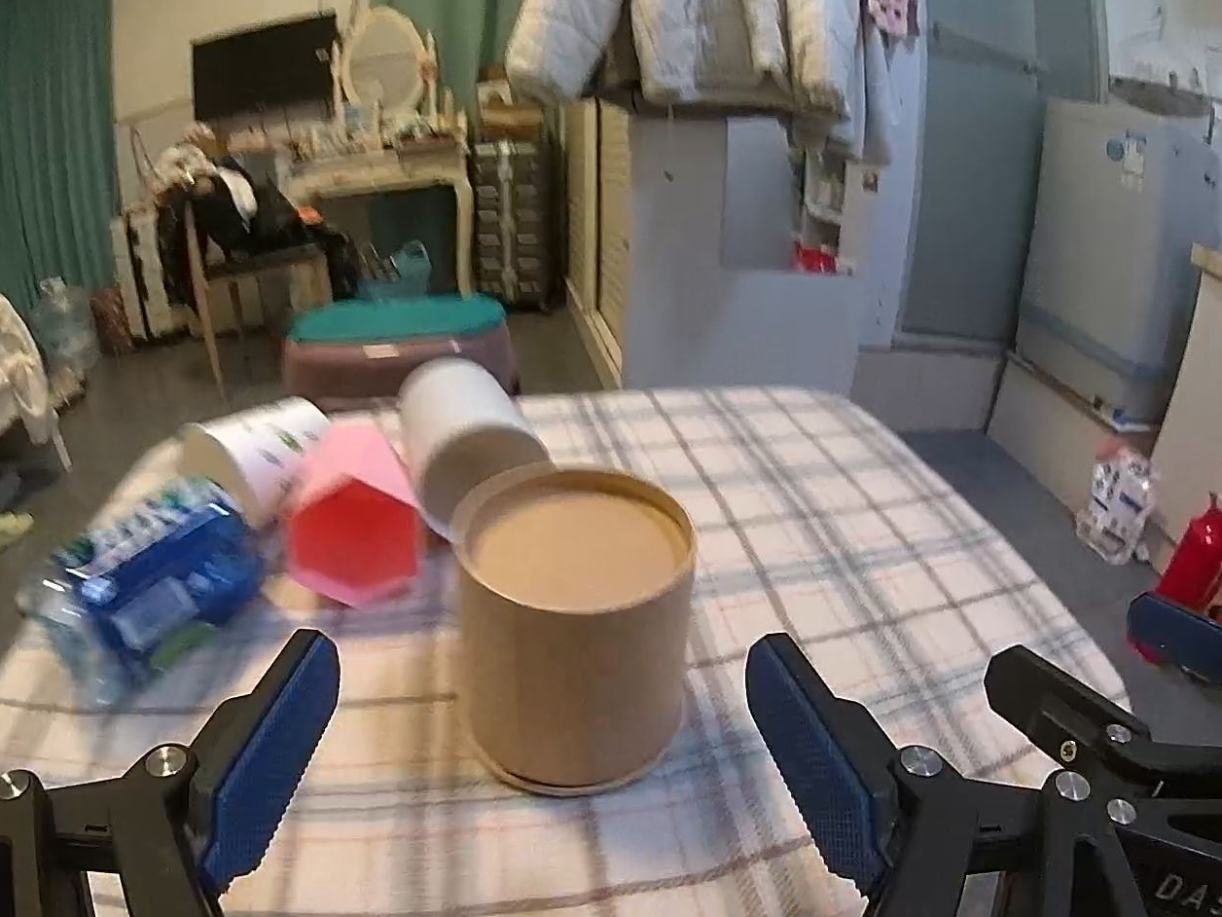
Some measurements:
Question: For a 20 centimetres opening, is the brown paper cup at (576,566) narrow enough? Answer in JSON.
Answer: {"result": true}

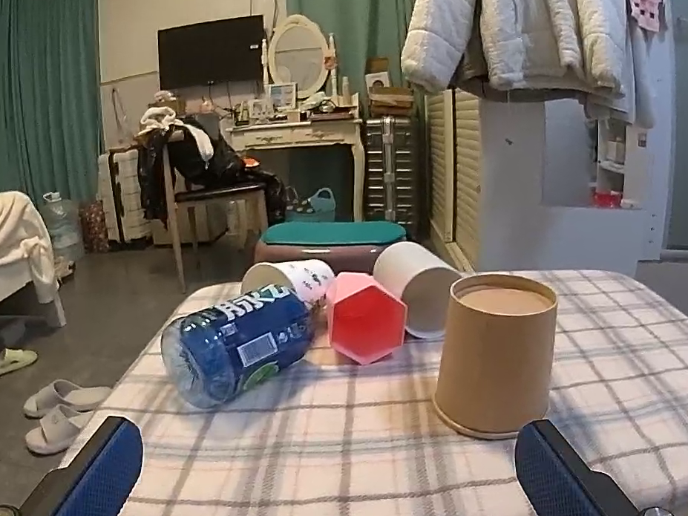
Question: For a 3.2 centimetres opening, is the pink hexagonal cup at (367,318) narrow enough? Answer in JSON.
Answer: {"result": false}

